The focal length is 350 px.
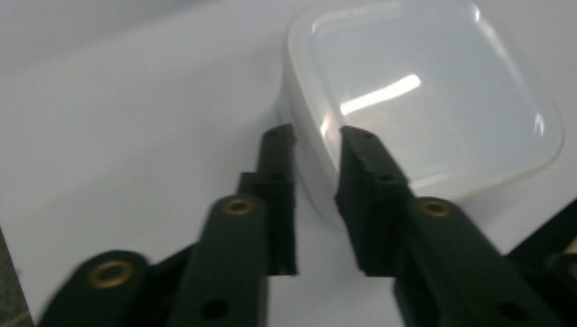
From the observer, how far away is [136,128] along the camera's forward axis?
210 mm

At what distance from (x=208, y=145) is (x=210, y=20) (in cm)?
9.8

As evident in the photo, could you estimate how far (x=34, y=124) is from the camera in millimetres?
202

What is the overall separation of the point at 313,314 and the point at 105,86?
0.600 feet

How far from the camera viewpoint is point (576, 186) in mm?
241

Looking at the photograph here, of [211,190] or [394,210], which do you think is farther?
[211,190]

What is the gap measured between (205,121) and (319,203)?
0.087 metres

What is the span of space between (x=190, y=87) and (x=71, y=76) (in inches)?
2.83

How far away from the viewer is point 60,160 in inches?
7.72

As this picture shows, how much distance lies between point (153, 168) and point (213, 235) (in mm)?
150

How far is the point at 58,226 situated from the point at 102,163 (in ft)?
0.129

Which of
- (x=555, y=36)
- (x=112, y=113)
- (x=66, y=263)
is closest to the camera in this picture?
(x=66, y=263)

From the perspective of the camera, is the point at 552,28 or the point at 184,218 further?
the point at 552,28

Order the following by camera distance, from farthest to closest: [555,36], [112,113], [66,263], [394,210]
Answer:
[555,36]
[112,113]
[66,263]
[394,210]

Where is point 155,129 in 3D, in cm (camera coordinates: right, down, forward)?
(-8.0, -2.0, 21.1)

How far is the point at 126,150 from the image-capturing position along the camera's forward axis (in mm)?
204

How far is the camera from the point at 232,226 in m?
0.070

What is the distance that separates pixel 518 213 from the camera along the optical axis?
0.224m

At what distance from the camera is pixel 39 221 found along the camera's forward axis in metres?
0.182

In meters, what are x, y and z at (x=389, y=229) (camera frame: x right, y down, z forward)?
(0.024, 0.015, 0.081)

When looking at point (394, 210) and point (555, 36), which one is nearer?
point (394, 210)

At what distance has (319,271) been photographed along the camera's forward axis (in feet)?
0.630

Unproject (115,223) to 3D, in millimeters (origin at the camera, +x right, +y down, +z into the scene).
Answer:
(-92, 32, 187)
